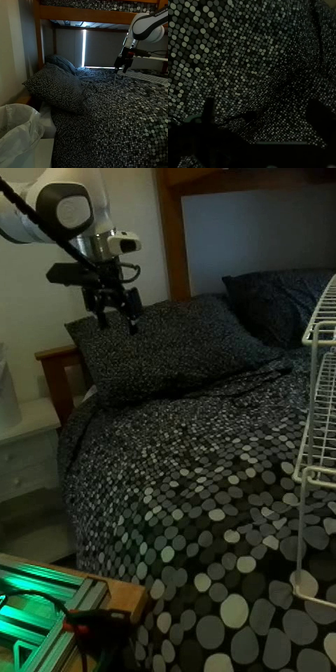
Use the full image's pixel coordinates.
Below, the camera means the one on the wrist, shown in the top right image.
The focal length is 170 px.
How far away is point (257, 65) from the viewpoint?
18.50 inches

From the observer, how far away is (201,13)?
37.5 centimetres

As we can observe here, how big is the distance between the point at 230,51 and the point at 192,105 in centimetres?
19.2

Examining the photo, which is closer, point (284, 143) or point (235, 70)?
point (284, 143)

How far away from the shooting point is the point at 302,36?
44.9 cm

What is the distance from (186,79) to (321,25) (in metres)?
0.370

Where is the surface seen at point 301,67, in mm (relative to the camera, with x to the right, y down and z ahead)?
(130, -44, 480)

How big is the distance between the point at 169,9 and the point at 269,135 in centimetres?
41.3

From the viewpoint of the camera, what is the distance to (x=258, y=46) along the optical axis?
0.445 m

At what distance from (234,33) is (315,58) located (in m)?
0.223

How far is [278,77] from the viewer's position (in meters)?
0.493

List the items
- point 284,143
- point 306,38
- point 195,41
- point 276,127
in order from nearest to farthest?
point 284,143, point 195,41, point 306,38, point 276,127

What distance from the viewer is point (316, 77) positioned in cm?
47.7

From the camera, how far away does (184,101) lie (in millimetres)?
469

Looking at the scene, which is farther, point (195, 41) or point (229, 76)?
point (229, 76)

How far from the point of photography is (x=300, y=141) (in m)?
0.472

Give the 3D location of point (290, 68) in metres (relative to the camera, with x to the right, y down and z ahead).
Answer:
(0.102, -0.041, 0.481)

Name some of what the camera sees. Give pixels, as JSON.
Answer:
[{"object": "hanger", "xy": [249, 115]}]
